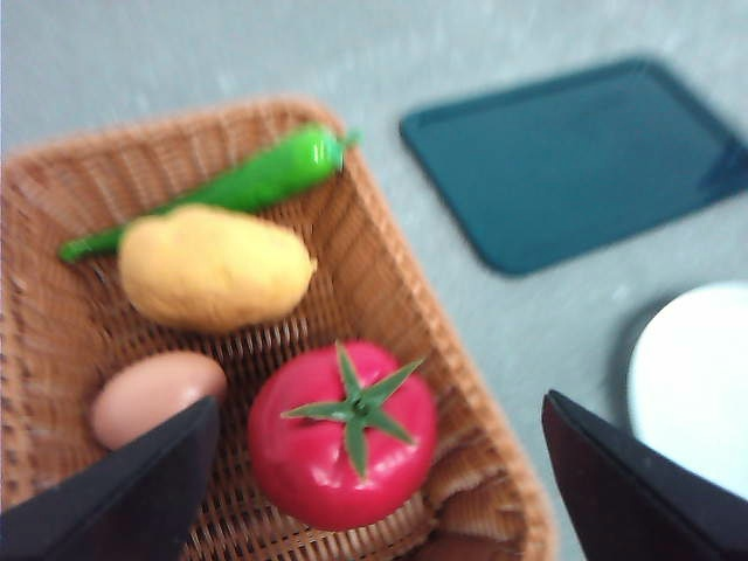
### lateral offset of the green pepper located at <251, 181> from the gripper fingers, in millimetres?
Left 75 millimetres.

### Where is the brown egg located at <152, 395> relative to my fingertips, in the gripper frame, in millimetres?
Left 105 millimetres, down 61 millimetres, forward 102 millimetres.

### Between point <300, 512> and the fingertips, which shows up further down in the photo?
Point <300, 512>.

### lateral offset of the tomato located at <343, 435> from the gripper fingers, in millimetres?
Left 17 millimetres.

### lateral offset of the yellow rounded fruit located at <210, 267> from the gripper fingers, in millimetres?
Left 83 millimetres.

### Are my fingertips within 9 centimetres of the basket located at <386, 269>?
Nope.

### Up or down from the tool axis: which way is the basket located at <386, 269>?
Down.

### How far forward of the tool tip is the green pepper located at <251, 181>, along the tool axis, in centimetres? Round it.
20 centimetres.

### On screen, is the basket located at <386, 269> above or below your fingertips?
Above.

